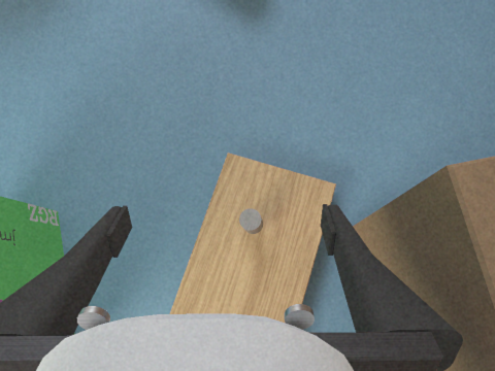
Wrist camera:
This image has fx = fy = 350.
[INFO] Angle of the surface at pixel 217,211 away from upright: 90°
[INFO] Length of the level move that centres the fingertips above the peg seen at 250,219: 0.01 m
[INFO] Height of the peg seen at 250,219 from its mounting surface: 0.02 m
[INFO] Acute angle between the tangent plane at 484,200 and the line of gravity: 90°
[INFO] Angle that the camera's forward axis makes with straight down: 15°
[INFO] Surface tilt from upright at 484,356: 0°
